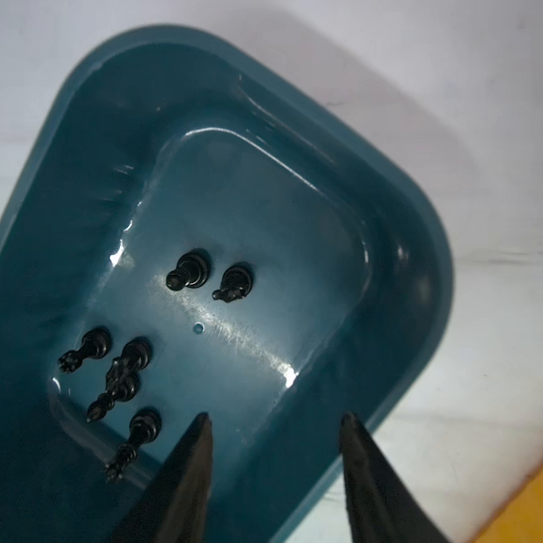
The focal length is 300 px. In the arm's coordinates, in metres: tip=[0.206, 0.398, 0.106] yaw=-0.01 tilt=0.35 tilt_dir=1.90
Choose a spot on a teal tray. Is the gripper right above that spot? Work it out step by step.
Teal tray: pixel (429, 263)
Where the gripper would land: (288, 325)
Offset right in the image ≈ 0.055 m
Offset up in the image ≈ 0.046 m
Image right, in the arm's axes = (cos(yaw), sin(yaw)) = (cos(-0.01), sin(-0.01)) = (1.000, -0.010)
Image up, in the arm's axes = (-sin(yaw), cos(yaw)) = (0.010, 1.000)
Move = offset right · image right + offset up · image up = 0.055 · (1.000, -0.010) + 0.046 · (0.010, 1.000) = (0.055, 0.045) m
New position = tip + move = (0.206, 0.398) + (0.055, 0.045) = (0.261, 0.443) m
Length of the move = √(0.055² + 0.045²) = 0.071 m
Lined up (within 0.02 m)? 0.071 ≥ 0.02, so no
